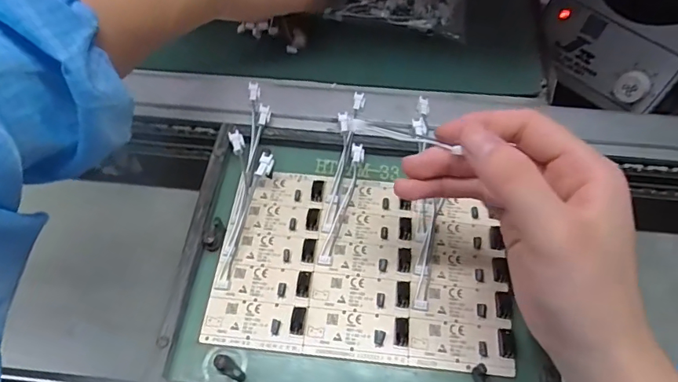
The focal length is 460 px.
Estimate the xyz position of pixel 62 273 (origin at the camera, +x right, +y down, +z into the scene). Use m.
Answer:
(-0.286, 0.085, 0.476)

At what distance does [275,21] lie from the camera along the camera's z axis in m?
0.419

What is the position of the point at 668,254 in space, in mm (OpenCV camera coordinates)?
(316, 61, 442)

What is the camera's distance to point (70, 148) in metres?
0.255

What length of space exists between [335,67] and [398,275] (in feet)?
0.683

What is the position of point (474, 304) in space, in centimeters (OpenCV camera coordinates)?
(8.9, 7.4, 30.3)

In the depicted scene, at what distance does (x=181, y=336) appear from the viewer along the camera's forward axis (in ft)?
0.955

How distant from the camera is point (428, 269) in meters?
0.312

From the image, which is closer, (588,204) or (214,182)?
(588,204)

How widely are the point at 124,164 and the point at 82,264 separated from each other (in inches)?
4.74

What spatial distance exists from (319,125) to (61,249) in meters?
0.311

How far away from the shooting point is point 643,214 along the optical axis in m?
0.506

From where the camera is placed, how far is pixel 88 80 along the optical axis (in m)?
0.222

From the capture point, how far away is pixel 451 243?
12.79 inches

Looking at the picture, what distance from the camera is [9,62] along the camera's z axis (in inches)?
8.42

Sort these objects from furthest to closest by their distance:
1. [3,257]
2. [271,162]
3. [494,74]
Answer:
[494,74], [271,162], [3,257]

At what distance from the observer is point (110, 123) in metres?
0.245

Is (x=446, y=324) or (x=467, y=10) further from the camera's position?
(x=467, y=10)

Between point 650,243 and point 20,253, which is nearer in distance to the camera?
point 20,253

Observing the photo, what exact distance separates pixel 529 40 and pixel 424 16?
9.9cm

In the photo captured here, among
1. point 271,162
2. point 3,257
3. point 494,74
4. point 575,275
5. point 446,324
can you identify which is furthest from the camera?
point 494,74

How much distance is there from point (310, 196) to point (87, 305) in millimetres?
311

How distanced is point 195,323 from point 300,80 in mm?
225
